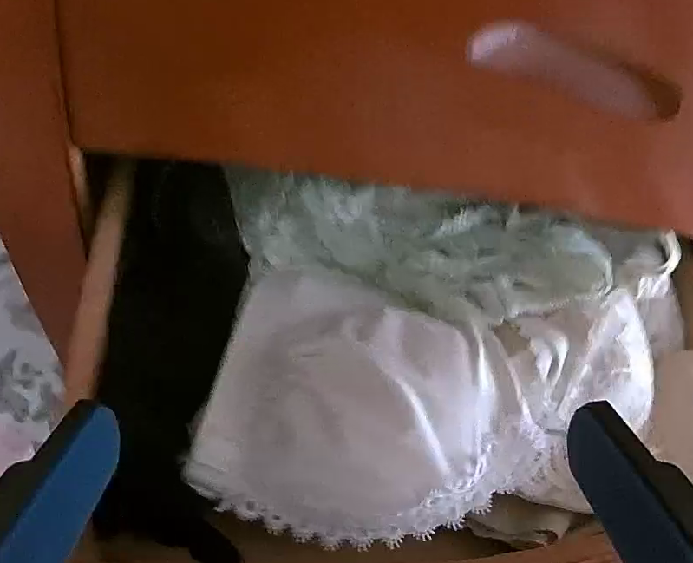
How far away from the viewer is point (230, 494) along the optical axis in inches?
7.17

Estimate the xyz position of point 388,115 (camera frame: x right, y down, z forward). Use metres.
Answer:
(0.016, -0.060, 0.188)

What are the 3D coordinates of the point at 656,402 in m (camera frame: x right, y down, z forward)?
(0.180, 0.072, 0.268)

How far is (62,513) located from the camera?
7.7cm

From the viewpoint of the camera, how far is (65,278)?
0.818 feet

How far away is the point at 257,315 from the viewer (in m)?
0.221

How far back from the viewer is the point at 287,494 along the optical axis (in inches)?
7.01

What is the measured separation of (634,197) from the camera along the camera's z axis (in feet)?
0.802

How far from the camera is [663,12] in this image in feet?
0.517

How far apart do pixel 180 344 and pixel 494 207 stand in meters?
0.161

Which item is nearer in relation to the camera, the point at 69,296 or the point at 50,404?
the point at 69,296

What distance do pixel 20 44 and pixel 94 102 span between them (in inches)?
1.43

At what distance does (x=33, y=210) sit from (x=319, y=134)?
0.427 feet

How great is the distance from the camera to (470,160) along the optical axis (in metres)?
0.213

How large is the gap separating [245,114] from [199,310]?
0.084 meters

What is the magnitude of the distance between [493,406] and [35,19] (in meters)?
0.210

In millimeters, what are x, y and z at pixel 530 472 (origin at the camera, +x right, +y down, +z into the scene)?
(76, 80, 202)

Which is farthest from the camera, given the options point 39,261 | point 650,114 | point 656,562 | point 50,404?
point 50,404

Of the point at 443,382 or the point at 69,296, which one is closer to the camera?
the point at 443,382

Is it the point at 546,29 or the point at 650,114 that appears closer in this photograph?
the point at 546,29

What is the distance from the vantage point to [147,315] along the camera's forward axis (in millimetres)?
207

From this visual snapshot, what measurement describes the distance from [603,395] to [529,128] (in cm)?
13.1

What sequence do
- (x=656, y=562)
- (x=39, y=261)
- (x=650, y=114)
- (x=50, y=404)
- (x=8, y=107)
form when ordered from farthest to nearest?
(x=50, y=404)
(x=39, y=261)
(x=650, y=114)
(x=8, y=107)
(x=656, y=562)
